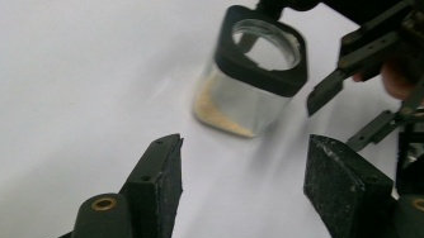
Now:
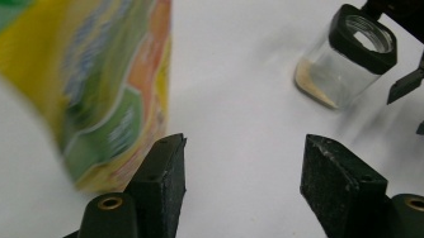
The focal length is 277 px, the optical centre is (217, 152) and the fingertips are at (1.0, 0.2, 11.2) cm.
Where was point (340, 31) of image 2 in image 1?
[226, 53]
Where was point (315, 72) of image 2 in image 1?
[219, 97]
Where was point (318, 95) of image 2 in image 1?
[226, 126]
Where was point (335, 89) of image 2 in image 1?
[249, 112]
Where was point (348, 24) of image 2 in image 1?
[242, 33]
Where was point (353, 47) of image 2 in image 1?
[247, 71]
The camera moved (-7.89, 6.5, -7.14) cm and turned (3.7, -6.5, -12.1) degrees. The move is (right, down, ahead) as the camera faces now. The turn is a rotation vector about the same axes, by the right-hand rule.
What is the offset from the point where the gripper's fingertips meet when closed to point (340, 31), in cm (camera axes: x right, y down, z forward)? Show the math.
Same point in image 1: (226, 53)
Lens distortion: small
With the camera's turn undone = (226, 53) rotated by (-3.7, 6.5, 12.1) degrees = (276, 79)
Shift in x = 276 - 340 = -64 px
Pixels from centre = 276 - 217 = 59 px
Depth = (focal length · move right - pixels from centre · move ahead) / shift = (277 · (-7.89) - 59 · (-7.14)) / (-64) = (-2185.53 - (-421.26)) / (-64) = -1764.27 / (-64) = 27.6 cm
Right of the camera ≈ 12.5 cm
Down from the camera ≈ -12.3 cm
From the fingertips = (right, down, depth) - fingertips = (12.5, -12.3, 27.6) - (1.0, 0.2, 11.2) = (11.5, -12.5, 16.4) cm
Would the fingertips close on that exact spot? no
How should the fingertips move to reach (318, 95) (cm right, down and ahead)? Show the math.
Same point in image 1: (226, 126)
Lens distortion: small
With the camera's turn undone = (226, 126) rotated by (-3.7, 6.5, 12.1) degrees = (261, 149)
Shift in x = 261 - 318 = -57 px
Pixels from centre = 261 - 217 = 44 px
Depth = (focal length · move right - pixels from centre · move ahead) / shift = (277 · (-7.89) - 44 · (-7.14)) / (-57) = (-2185.53 - (-314.16)) / (-57) = -1871.37 / (-57) = 32.8 cm
Right of the camera = (x - centre x) · depth / focal length = (318 - 217) · 32.8 / 277 = 12.0 cm
Down from the camera = (y - centre y) · depth / focal length = (95 - 152) · 32.8 / 277 = -6.7 cm
From the fingertips = (right, down, depth) - fingertips = (12.0, -6.7, 32.8) - (1.0, 0.2, 11.2) = (11.0, -6.9, 21.6) cm
Would the fingertips close on that exact spot? no
